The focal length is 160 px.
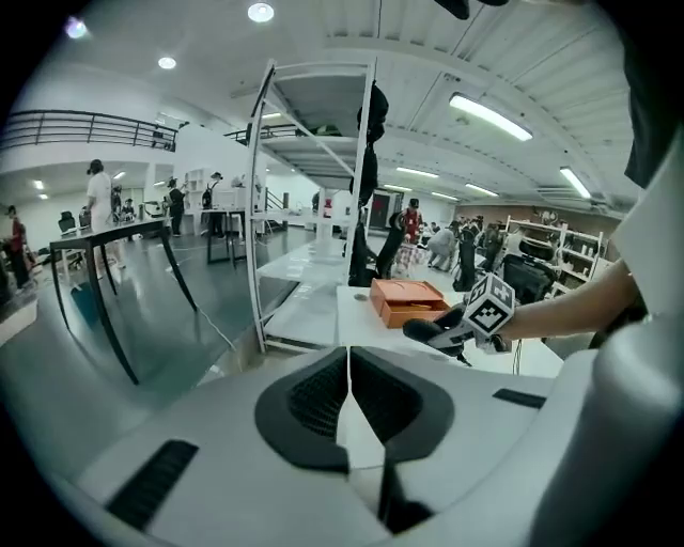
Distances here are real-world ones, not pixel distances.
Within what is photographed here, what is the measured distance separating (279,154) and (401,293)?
3.850 feet

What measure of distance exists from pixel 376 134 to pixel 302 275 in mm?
1115

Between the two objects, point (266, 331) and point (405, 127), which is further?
point (405, 127)

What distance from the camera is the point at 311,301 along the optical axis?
63.14 inches

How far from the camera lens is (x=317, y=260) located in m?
1.38

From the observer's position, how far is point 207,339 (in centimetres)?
80.7

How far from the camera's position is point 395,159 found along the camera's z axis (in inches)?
166.24

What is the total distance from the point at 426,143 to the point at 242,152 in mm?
4603

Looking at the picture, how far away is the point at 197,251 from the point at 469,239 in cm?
433.4

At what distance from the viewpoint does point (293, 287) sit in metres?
1.82

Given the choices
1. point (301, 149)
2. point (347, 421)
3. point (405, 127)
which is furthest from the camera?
point (405, 127)

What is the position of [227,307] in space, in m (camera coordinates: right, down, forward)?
(-0.971, 0.298, 1.154)

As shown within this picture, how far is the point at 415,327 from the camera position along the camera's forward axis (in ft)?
1.18

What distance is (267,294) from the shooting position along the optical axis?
152.3 cm

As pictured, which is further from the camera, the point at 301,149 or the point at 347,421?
the point at 301,149

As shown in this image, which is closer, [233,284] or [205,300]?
[205,300]

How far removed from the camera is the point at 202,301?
1134 mm

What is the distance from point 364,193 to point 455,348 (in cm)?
78.0

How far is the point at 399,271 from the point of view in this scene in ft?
9.92

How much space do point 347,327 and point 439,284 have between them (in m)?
3.02

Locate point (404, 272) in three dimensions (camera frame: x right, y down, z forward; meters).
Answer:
(1.160, 0.031, 3.006)

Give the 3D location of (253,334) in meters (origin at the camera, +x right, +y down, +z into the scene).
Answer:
(-0.656, 0.462, 1.039)

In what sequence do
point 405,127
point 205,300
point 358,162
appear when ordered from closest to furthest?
point 358,162 → point 205,300 → point 405,127
